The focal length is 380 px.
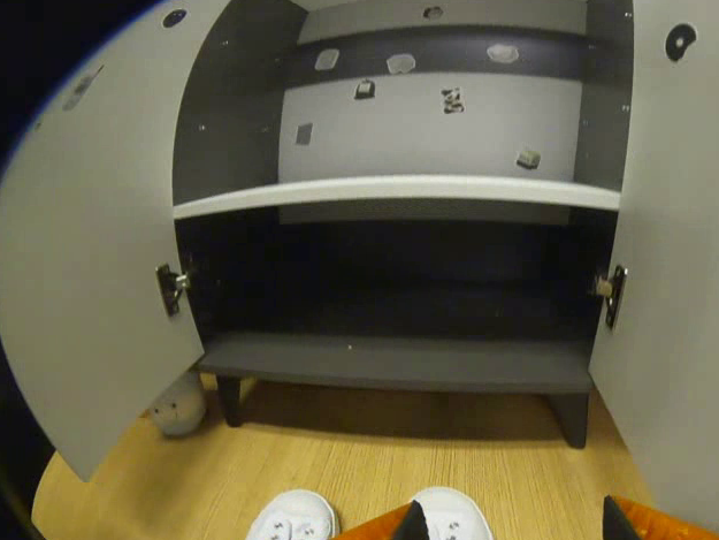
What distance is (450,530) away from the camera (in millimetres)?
229

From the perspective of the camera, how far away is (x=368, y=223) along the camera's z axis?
2.080 ft

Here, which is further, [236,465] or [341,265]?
[341,265]

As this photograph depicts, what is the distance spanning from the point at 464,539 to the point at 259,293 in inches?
19.55

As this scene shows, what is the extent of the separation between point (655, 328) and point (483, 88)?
47.3cm

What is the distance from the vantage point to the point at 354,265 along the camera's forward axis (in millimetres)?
664

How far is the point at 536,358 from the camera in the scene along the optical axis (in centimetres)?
34.0

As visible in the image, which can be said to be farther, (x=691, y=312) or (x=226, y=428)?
(x=226, y=428)

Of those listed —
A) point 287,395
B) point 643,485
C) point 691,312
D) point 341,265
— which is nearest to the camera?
point 691,312

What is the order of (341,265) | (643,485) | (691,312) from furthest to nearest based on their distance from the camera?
(341,265) → (643,485) → (691,312)

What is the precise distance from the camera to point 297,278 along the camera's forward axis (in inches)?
26.75

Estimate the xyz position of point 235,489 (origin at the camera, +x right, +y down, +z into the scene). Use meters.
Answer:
(-0.175, 0.262, 0.344)

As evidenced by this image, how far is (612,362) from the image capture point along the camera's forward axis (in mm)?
249

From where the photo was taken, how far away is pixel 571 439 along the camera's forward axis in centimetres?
32.6

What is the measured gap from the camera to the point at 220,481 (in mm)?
357

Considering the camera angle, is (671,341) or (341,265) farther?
(341,265)

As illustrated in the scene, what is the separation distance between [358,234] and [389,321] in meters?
0.236

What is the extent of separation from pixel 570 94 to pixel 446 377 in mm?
496

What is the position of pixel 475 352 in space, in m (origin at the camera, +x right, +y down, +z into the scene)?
(0.122, 0.100, 0.367)

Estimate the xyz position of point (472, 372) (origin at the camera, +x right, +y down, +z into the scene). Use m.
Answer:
(0.107, 0.113, 0.332)

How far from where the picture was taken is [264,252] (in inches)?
24.48

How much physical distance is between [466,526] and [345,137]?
641 millimetres

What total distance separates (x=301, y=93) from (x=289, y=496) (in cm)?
68.8
